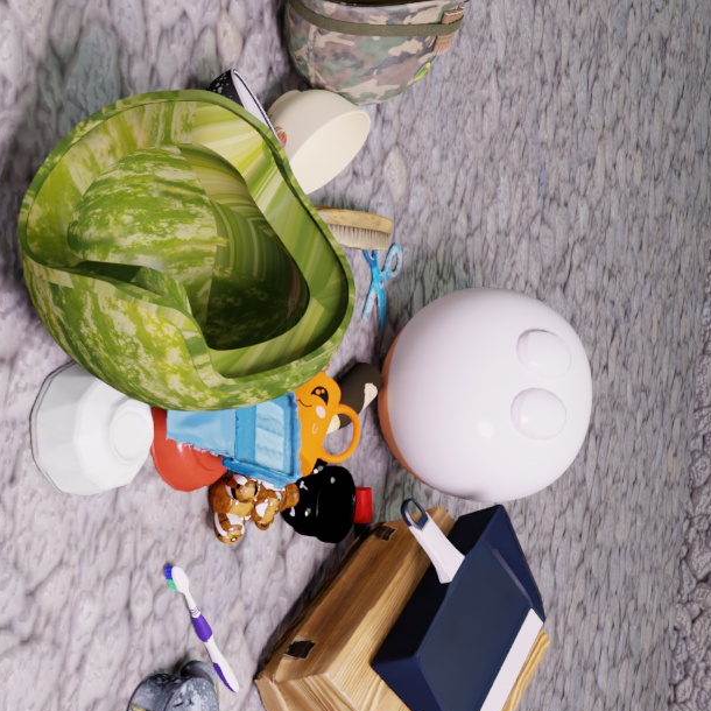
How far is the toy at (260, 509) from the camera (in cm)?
109.8
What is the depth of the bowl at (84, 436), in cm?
90.7
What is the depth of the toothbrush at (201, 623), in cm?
107.2
